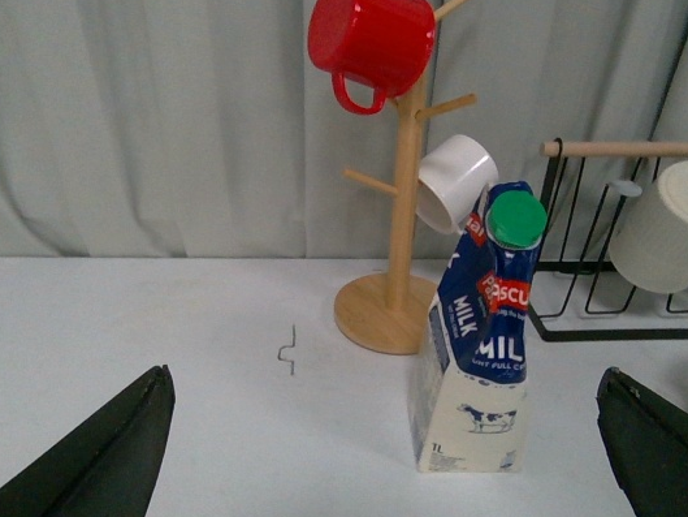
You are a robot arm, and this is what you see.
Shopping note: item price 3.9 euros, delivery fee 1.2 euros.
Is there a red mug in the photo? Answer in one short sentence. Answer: Yes, there is a red mug near the top of the photo.
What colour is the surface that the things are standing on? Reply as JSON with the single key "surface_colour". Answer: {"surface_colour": "white"}
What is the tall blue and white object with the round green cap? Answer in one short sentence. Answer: It is a carton of milk.
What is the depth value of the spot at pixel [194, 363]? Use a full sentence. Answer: The camera depth at the spot at pixel [194, 363] is 472 millimetres.
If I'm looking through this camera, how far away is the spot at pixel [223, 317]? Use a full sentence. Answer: The distance between the lens and the spot at pixel [223, 317] is 532 millimetres.
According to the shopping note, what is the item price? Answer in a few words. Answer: 3.9 euros
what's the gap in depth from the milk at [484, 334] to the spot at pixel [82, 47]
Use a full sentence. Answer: How much farther the spot at pixel [82, 47] is than the milk at [484, 334] from the camera: 157 millimetres.
